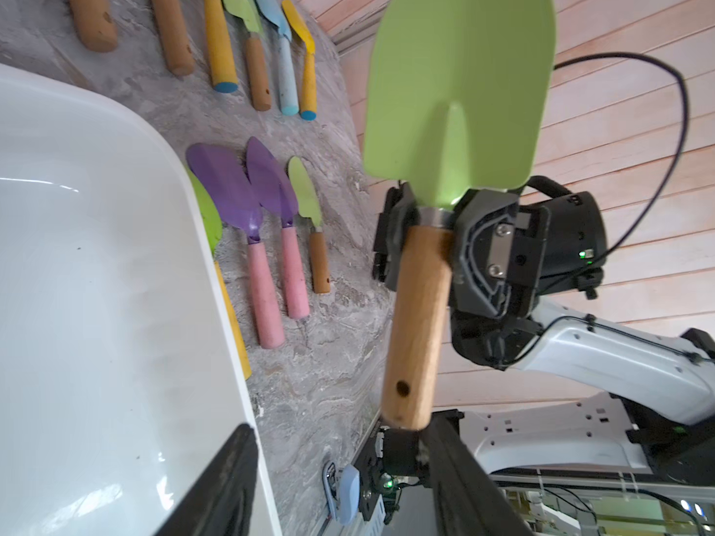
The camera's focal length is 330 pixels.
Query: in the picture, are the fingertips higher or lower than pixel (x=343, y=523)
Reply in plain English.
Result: In the picture, the fingertips appear higher than pixel (x=343, y=523).
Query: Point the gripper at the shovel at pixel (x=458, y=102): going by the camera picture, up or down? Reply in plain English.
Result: Move the hand up.
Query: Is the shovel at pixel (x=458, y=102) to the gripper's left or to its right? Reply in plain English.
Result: That's right.
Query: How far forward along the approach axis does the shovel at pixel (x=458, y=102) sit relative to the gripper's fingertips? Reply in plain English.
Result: 0.084 m along the approach axis.
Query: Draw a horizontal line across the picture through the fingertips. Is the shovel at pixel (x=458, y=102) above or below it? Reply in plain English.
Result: In the picture, the shovel at pixel (x=458, y=102) is above the fingertips.
